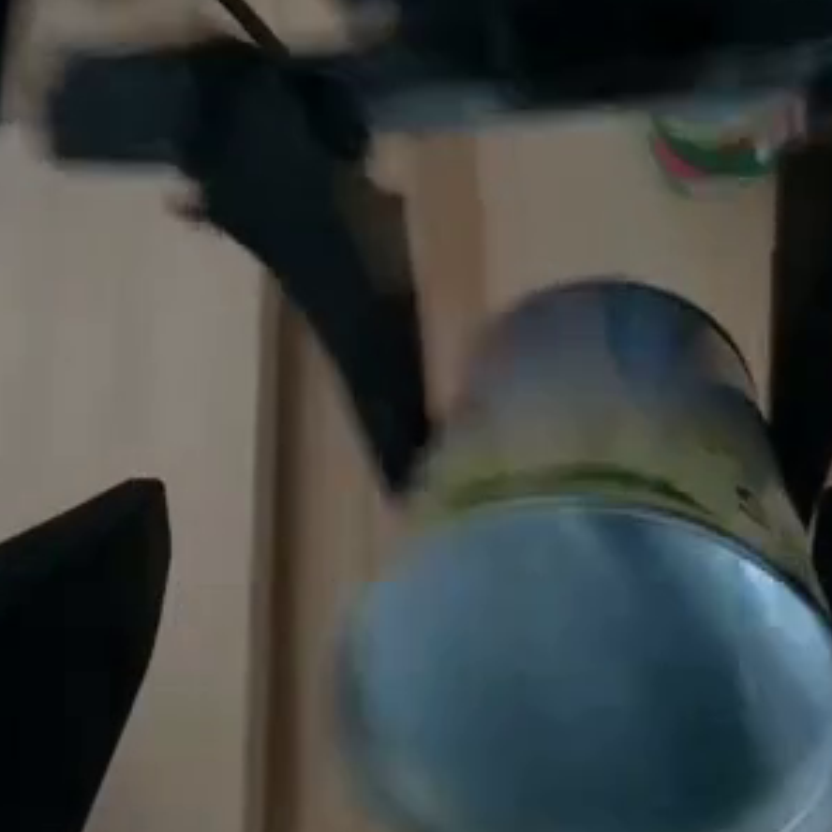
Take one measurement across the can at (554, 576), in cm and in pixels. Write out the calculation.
Real span ≈ 4.7 cm
Endpoints: (389, 576), (813, 576)
Span in pixels = 813 - 389 = 424 px
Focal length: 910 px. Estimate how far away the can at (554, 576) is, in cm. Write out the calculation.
Depth = focal length × real span / span in pixels = 910 × 4.7 / 424 = 10.1 cm
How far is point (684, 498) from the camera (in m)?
0.099
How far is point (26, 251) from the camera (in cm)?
38.9
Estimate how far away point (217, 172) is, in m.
0.146
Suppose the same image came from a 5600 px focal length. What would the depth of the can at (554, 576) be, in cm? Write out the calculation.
Depth = focal length × real span / span in pixels = 5600 × 4.7 / 424 = 62.1 cm
